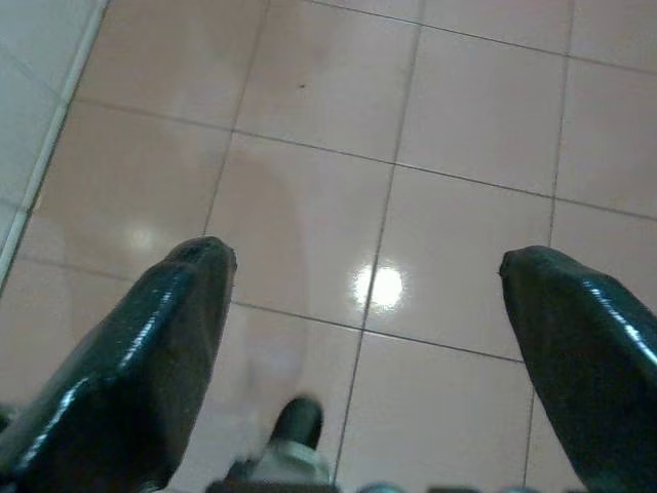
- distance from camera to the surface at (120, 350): 2.3 inches.
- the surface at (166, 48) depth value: 31.1 inches.
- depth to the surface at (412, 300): 27.9 inches.
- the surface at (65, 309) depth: 26.7 inches.
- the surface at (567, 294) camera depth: 2.9 inches.
